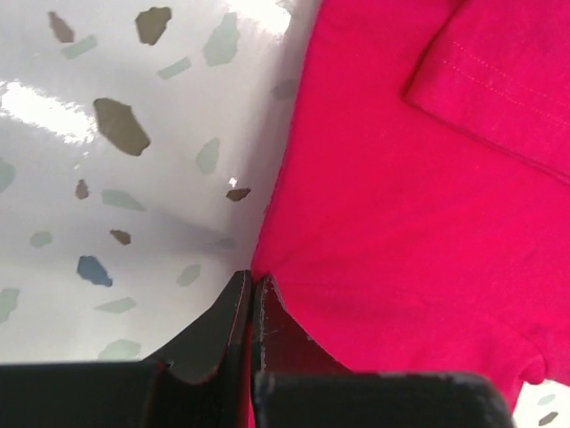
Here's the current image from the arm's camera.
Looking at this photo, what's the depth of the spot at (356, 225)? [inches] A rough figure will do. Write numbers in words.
seven inches
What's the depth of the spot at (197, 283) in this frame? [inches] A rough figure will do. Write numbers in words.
six inches
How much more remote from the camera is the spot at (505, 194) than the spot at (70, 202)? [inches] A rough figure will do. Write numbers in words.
two inches
